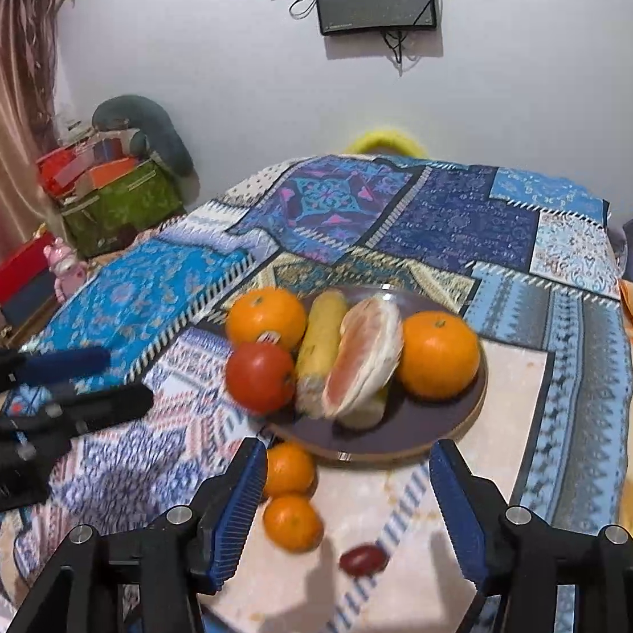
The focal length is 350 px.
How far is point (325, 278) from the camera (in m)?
0.401
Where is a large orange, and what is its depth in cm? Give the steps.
Pixel: (440, 360)
Endpoints: (434, 400), (444, 313)
Size in the image = sqrt((444 - 434)^2 + (400 - 313)^2) = 88 px
True size ≈ 6.3 cm
Distance = focal length * true size / size in the image = 350 * 6.3 / 88 = 25.1 cm
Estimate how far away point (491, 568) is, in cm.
6.2
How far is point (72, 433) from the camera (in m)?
0.099
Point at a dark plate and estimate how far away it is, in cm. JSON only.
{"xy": [411, 425], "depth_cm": 24.3}
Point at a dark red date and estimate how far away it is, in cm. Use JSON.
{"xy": [363, 561], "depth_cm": 17.7}
